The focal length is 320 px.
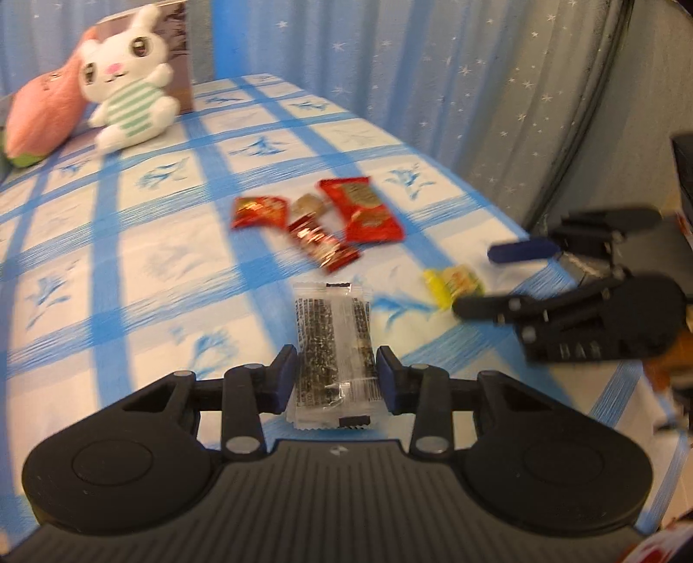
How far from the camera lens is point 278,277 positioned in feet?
0.719

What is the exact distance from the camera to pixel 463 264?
245 mm

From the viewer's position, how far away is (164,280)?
0.676 feet

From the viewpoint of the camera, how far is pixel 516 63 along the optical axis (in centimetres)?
71.7

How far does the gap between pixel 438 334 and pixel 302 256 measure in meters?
0.110

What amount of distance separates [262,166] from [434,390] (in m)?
0.282

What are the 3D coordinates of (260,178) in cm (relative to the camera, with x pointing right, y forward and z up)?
(-7.3, 29.2, 9.1)

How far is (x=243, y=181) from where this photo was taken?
28.8cm

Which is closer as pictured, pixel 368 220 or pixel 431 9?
pixel 368 220

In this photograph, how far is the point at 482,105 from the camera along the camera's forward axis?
31.86 inches

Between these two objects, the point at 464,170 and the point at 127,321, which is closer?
the point at 127,321

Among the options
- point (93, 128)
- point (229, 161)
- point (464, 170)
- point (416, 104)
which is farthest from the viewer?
point (464, 170)

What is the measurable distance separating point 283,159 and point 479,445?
1.044 ft

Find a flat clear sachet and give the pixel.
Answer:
(331, 342)

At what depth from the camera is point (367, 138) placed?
37.3 centimetres

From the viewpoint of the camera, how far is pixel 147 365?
6.46 inches

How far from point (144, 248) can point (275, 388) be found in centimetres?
19.2

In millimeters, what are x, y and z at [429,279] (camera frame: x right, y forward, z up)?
(65, 223, -4)
